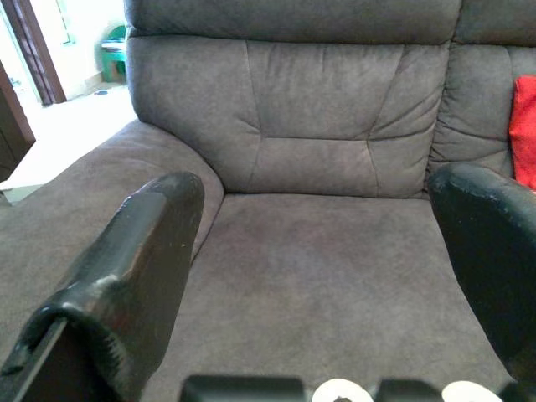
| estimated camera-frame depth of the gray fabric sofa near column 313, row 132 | 71 cm |
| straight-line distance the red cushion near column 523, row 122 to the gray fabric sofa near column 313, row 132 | 42 cm |
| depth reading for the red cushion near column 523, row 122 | 68 cm |
